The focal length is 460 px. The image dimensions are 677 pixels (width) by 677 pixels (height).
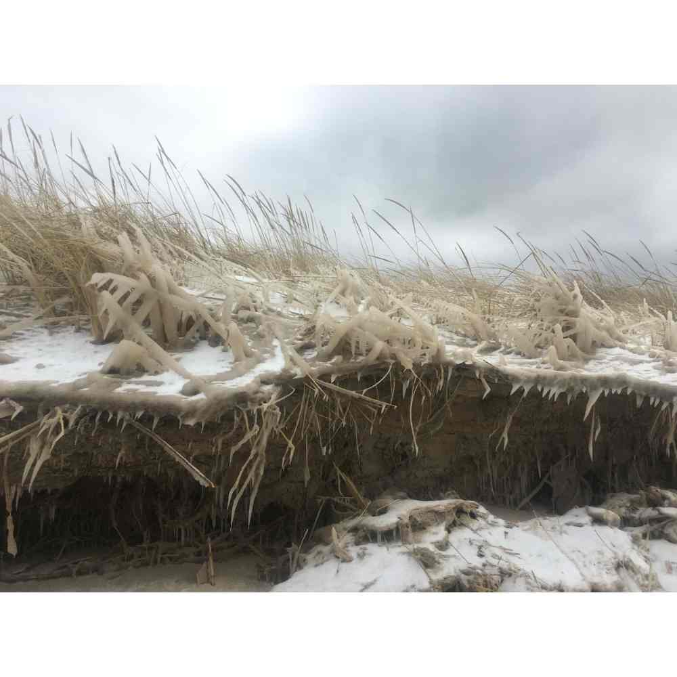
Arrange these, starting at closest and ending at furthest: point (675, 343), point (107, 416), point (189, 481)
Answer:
1. point (107, 416)
2. point (189, 481)
3. point (675, 343)

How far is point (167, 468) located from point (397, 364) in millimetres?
626

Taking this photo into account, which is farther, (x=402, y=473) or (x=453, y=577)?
(x=402, y=473)

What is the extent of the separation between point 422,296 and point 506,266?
33 cm

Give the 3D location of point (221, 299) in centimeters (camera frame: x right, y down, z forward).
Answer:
(-32, -11, 128)

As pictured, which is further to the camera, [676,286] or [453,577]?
[676,286]

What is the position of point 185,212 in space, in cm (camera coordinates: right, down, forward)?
(-53, -44, 161)

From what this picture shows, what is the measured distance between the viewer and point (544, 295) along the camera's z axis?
159 centimetres

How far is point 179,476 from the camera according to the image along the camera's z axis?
1184 mm

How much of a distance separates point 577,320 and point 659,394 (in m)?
0.31

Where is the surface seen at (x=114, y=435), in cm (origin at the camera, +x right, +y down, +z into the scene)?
(-50, 22, 104)

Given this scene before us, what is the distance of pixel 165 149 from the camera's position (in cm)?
147

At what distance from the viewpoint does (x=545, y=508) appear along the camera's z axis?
141cm

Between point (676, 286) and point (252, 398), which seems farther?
point (676, 286)

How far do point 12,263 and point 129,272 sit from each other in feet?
1.39

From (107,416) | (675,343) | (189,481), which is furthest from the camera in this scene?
(675,343)

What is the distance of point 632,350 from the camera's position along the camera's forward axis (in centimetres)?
146

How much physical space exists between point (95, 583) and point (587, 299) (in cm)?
182

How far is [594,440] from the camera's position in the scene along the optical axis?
138cm

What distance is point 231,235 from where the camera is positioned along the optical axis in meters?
1.73

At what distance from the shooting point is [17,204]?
147 cm

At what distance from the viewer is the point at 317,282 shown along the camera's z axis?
1.49 m

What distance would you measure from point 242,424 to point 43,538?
27.5 inches
